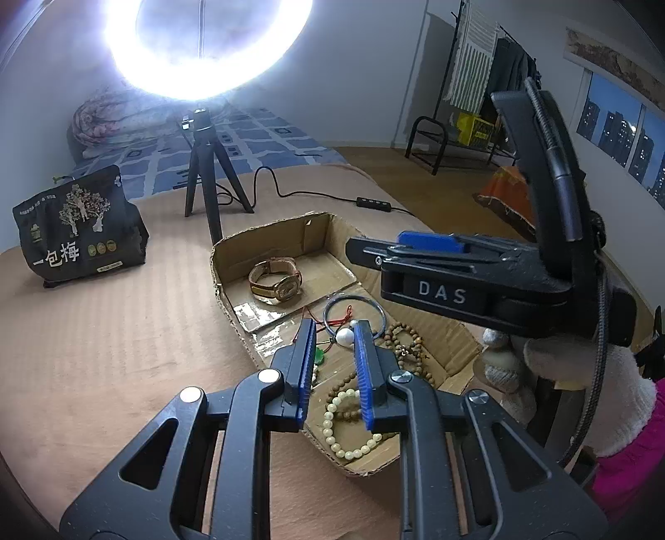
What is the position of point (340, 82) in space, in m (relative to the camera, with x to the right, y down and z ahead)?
(0.047, -1.228, 1.435)

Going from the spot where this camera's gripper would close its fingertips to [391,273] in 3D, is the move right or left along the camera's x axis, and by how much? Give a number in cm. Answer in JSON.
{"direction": "right", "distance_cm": 2.6}

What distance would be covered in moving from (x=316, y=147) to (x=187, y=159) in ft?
1.322

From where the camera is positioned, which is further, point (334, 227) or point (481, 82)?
point (481, 82)

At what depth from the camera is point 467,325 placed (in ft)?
0.986

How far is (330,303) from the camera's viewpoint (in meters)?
0.290

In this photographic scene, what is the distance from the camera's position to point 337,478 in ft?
0.516

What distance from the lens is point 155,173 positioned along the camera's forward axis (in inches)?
20.87

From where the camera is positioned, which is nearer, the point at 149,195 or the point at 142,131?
the point at 149,195

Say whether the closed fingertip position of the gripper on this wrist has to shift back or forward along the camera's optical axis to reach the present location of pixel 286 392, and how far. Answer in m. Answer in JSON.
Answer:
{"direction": "back", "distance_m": 0.058}

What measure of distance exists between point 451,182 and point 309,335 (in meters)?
1.874

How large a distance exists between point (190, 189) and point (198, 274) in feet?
0.507

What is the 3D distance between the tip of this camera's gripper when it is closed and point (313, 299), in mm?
163

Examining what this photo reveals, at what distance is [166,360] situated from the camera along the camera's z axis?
0.680 ft

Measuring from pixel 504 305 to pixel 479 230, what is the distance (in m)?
1.342

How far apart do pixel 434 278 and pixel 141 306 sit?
316 millimetres

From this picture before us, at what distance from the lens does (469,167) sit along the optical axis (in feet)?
6.773

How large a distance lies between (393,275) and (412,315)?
17.9 centimetres

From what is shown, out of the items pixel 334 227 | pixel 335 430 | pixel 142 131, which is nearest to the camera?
pixel 335 430

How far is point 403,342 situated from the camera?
0.860 ft

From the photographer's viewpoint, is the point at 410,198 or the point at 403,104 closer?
the point at 410,198

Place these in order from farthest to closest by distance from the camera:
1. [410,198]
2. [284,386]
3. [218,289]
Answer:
[410,198], [218,289], [284,386]

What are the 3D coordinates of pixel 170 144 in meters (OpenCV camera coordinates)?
(-0.576, -0.417, 0.703)

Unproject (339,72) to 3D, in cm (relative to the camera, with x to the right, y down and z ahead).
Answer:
(4.1, -127.5, 137.8)

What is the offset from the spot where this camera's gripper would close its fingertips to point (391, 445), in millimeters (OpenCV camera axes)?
(47, 113, 34)

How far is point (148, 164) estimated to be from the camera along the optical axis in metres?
0.566

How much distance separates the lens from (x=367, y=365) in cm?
8.4
